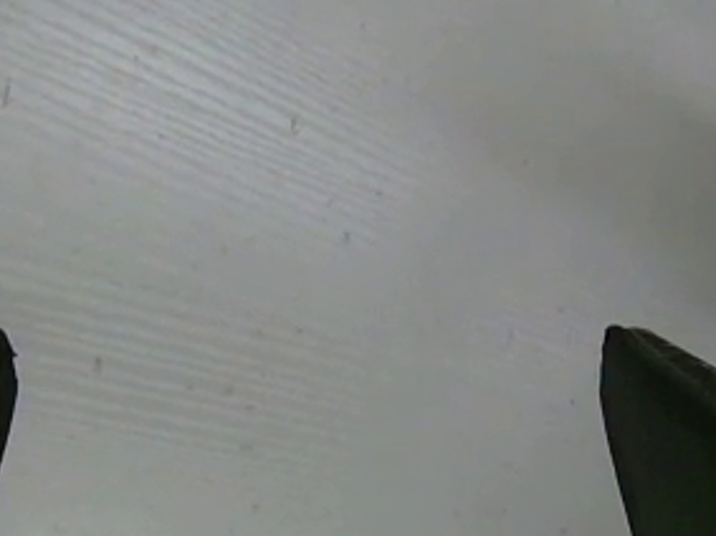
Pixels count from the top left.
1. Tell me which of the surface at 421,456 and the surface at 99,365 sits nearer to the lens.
The surface at 99,365.
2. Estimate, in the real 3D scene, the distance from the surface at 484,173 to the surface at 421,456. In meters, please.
0.103 m.
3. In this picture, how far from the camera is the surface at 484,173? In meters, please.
0.351 m.
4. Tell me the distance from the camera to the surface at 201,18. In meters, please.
0.287 m.
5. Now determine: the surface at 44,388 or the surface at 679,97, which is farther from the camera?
The surface at 679,97.
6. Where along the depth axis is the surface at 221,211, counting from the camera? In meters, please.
0.299 m.
